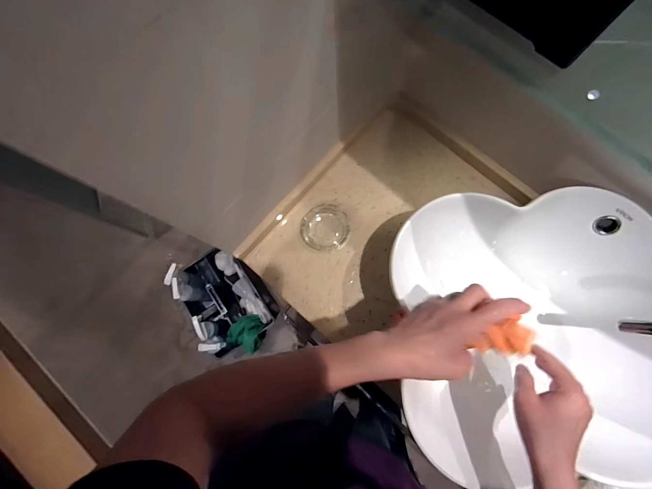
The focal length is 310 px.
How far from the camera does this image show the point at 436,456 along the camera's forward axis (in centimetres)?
44.0

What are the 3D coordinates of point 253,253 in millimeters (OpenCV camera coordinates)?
(-163, 20, 699)

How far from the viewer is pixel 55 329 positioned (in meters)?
1.339

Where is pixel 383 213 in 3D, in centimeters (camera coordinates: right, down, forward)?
(12.9, -7.1, 70.2)

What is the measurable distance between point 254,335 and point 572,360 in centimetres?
98.3

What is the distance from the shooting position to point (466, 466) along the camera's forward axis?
1.491 feet

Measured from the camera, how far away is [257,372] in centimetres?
33.9

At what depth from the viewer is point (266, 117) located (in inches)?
17.19

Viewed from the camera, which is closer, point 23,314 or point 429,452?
point 429,452

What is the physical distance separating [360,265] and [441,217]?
0.714 feet

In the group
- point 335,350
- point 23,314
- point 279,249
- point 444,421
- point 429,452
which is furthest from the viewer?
point 23,314

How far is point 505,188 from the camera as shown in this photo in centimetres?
68.3

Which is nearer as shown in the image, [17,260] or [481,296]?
[481,296]

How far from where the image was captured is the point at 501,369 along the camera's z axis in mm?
575

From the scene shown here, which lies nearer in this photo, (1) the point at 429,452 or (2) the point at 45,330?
(1) the point at 429,452

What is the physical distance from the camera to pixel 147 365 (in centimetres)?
133.3

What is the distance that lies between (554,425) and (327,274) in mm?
447

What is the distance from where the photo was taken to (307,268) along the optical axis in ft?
2.266

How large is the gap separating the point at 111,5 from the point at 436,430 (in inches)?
27.55

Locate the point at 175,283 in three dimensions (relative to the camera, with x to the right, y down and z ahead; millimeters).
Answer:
(-557, 145, 1145)

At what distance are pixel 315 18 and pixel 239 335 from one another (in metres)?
1.095

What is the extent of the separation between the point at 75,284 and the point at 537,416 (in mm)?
1703

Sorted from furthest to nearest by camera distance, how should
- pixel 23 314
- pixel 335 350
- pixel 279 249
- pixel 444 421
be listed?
pixel 23 314 > pixel 279 249 > pixel 444 421 > pixel 335 350
